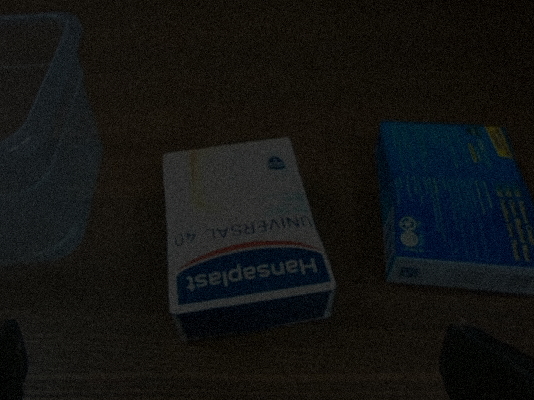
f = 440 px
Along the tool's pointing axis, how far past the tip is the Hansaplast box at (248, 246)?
Approximately 11.3 cm.

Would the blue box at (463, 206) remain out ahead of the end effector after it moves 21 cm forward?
no

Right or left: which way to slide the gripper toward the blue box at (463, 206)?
That's right.

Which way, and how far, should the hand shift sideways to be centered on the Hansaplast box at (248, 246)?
Around 0.1 cm to the right.

